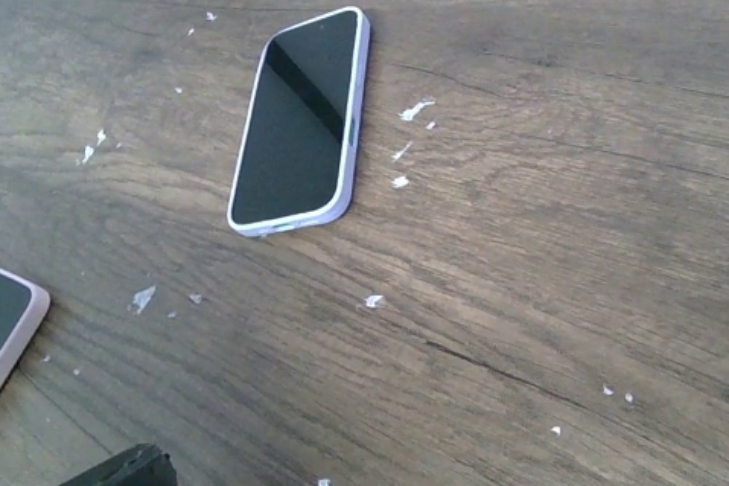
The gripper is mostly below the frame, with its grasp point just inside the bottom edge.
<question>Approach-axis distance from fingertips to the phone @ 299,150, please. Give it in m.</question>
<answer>0.259</answer>
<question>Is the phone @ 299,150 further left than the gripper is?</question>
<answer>Yes</answer>
